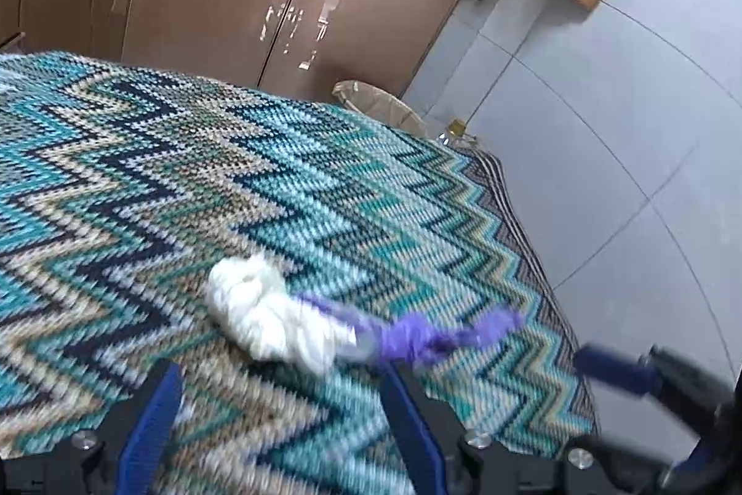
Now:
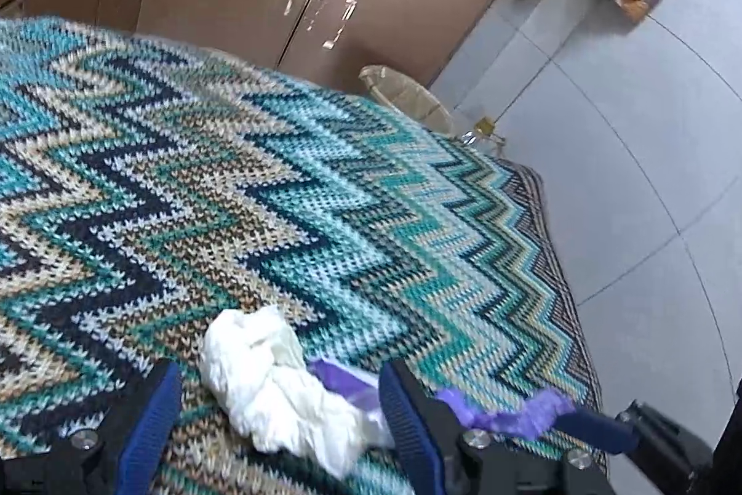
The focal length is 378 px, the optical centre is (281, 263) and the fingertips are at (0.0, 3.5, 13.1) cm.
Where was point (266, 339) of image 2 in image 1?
[256, 274]
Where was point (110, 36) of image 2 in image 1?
[111, 64]
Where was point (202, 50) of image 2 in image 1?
[188, 75]
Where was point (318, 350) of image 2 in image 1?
[300, 292]
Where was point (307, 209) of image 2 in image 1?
[284, 190]
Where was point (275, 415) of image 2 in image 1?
[267, 324]
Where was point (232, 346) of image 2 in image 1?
[230, 277]
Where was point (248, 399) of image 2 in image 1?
[244, 312]
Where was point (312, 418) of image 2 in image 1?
[295, 324]
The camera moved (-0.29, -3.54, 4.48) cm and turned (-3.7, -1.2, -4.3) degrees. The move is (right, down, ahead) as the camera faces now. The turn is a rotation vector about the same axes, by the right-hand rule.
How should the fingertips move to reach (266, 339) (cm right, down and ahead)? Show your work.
Match in image 1: (256, 274)
Lens distortion: small
Corrected for the turn = (256, 274) rotated by (3.7, 1.2, 4.3) degrees = (264, 248)
Parallax in y = 248 - 339 = -91 px
Pixels from centre = 248 - 263 = -15 px
Depth = (focal length × move down - pixels from centre × move ahead) / parallax = (378 × (-3.54) - (-15) × 4.48) / (-91) = (-1338.12 - (-67.2)) / (-91) = -1270.92 / (-91) = 14.0 cm
Right of the camera = (x - centre x) × depth / focal length = (266 - 281) × 14.0 / 378 = -0.6 cm
Down from the camera = (y - centre y) × depth / focal length = (339 - 263) × 14.0 / 378 = 2.8 cm
Offset = (right, down, depth) - fingertips = (-0.6, 2.8, 14.0) - (0.0, 3.5, 13.1) = (-0.6, -0.7, 0.9) cm
Between the fingers? maybe
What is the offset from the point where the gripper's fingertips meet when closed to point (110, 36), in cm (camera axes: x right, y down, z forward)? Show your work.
Match in image 1: (111, 64)
Lens distortion: too large to triangulate
Depth by eye ≈ 21.2 cm
Right of the camera ≈ -12.1 cm
Down from the camera ≈ -16.1 cm
Offset = (right, down, depth) - fingertips = (-12.1, -16.1, 21.2) - (0.0, 3.5, 13.1) = (-12.1, -19.6, 8.1) cm
Between the fingers? no
